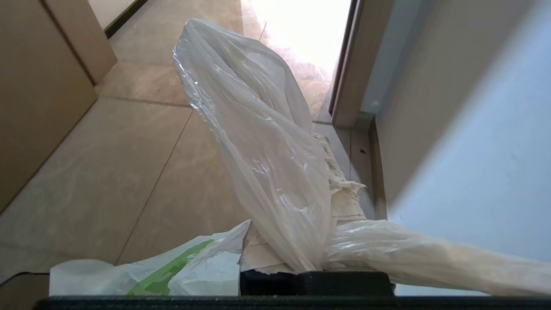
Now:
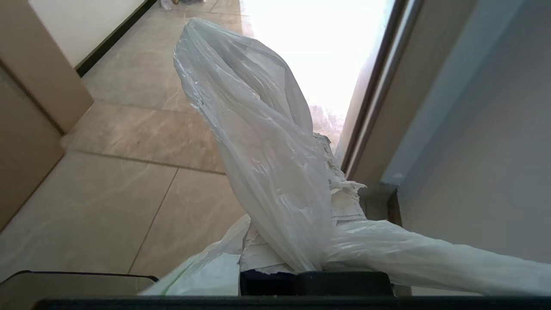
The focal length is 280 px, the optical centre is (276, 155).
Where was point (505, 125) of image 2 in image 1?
[435, 26]
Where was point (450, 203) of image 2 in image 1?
[407, 100]
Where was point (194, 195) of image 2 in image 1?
[208, 127]
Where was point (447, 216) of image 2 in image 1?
[405, 111]
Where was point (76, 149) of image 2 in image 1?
[107, 95]
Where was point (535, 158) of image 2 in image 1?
[448, 37]
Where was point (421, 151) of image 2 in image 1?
[390, 77]
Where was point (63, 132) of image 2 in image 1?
[94, 83]
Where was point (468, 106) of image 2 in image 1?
[418, 26]
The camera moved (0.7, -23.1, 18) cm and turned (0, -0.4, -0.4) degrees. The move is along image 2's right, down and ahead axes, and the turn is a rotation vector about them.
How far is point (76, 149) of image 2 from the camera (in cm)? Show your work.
Match in image 1: (107, 95)
Lens distortion: small
Without the rotation = (107, 95) rotated by (0, 0.4, 0.4) degrees = (110, 94)
Shift in y = 94 − 149 = -55 px
Pixels from centre = 94 − 155 = -61 px
Depth = (focal length × move down − pixels from centre × move ahead) ÷ shift = (280 × (-23.1) − (-61) × 18) ÷ (-55) = (-6468 − (-1098)) ÷ (-55) = -5370 ÷ (-55) = 97.6 cm
